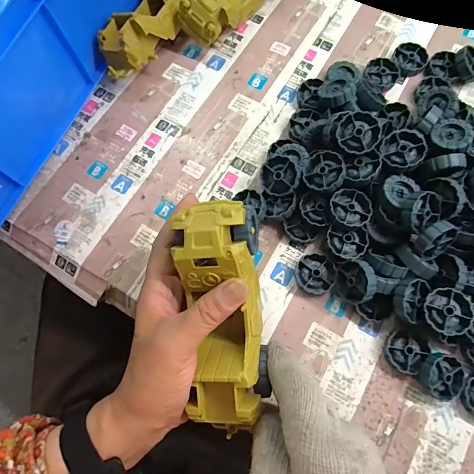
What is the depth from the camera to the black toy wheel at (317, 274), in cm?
34.9
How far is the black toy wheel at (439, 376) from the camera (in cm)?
31.7
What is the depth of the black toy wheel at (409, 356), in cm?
32.7
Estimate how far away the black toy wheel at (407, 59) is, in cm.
42.0
